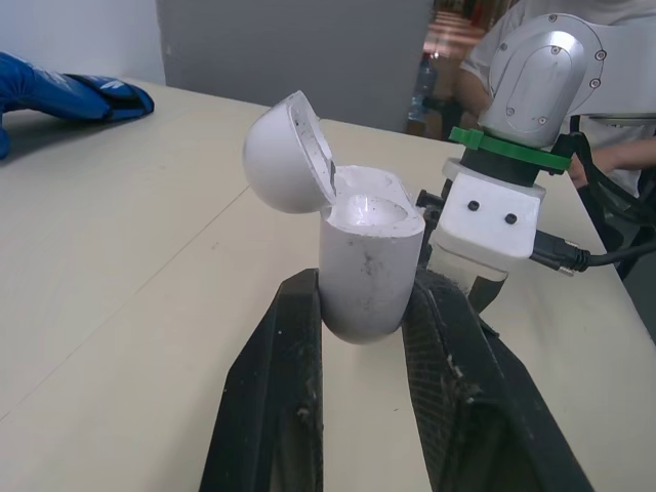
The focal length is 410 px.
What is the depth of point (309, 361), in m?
0.06
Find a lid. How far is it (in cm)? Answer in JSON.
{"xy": [288, 156], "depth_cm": 7.4}
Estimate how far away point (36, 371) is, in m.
0.22
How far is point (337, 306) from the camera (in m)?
0.08
